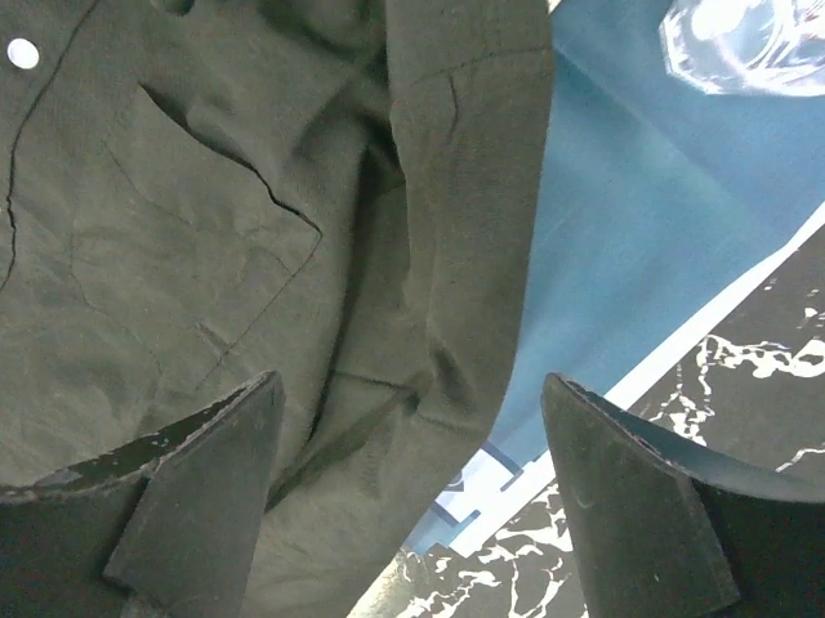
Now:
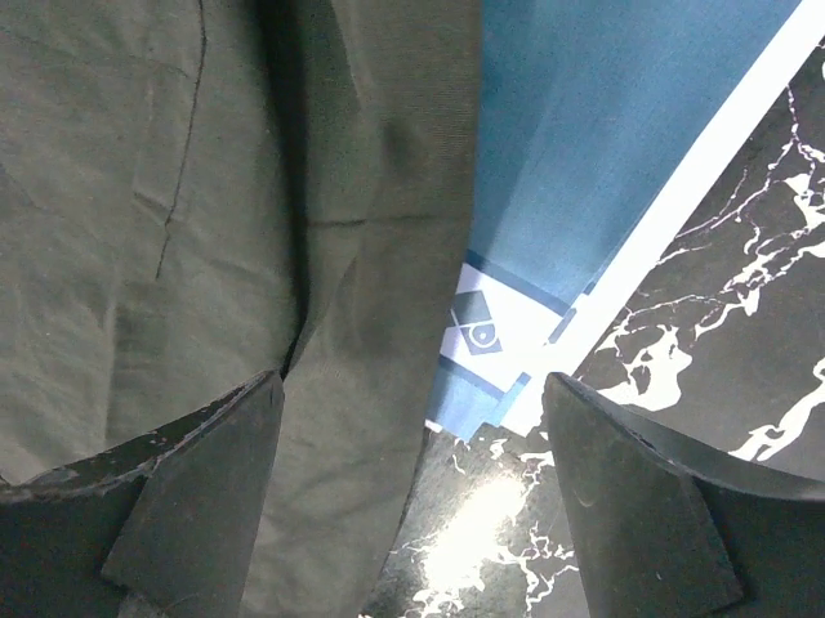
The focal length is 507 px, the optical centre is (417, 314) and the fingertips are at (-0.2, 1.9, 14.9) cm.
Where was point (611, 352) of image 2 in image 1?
[542, 504]
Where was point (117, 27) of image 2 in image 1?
[236, 217]
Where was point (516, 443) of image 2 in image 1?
[458, 562]
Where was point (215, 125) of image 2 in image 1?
[298, 305]
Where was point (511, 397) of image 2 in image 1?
[462, 526]
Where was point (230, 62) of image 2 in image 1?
[325, 272]
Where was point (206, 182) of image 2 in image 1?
[273, 337]
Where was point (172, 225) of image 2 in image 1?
[227, 357]
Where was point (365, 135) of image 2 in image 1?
[402, 325]
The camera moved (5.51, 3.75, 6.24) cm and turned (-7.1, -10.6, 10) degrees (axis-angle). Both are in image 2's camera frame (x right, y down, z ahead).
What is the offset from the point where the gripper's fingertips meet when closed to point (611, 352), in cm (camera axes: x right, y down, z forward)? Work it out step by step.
Match in image 1: (542, 504)
Lens distortion: small
Corrected for the turn = (542, 504) rotated by (7.1, 10.6, -10) degrees = (668, 413)
Disparity in y = 413 - 352 = 61 px
Pixels from centre = 413 - 314 = 99 px
Depth = (focal length · move down - pixels from centre · move ahead) / disparity = (507 · 3.75 - 99 · 6.24) / 61 = (1901.25 - 617.76) / 61 = 1283.49 / 61 = 21.0 cm
Right of the camera = (x - centre x) · depth / focal length = (611 - 417) · 21.0 / 507 = 8.0 cm
Down from the camera = (y - centre y) · depth / focal length = (352 - 314) · 21.0 / 507 = 1.6 cm
Offset = (right, down, depth) - fingertips = (8.0, 1.6, 21.0) - (-0.2, 1.9, 14.9) = (8.2, -0.3, 6.1) cm
Between the fingers? no
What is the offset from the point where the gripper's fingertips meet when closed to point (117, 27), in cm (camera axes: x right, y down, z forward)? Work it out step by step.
Match in image 1: (236, 217)
Lens distortion: small
Corrected for the turn = (236, 217) rotated by (7.1, 10.6, -10) degrees = (314, 181)
Disparity in x = 314 - 117 = 197 px
Pixels from centre = 314 - 417 = -103 px
Depth = (focal length · move right - pixels from centre · move ahead) / disparity = (507 · 5.51 - (-103) · 6.24) / 197 = (2793.57 - (-642.72)) / 197 = 3436.29 / 197 = 17.4 cm
Right of the camera ≈ -10.5 cm
Down from the camera ≈ -10.0 cm
Offset = (right, down, depth) - fingertips = (-10.5, -10.0, 17.4) - (-0.2, 1.9, 14.9) = (-10.3, -11.9, 2.5) cm
Between the fingers? no
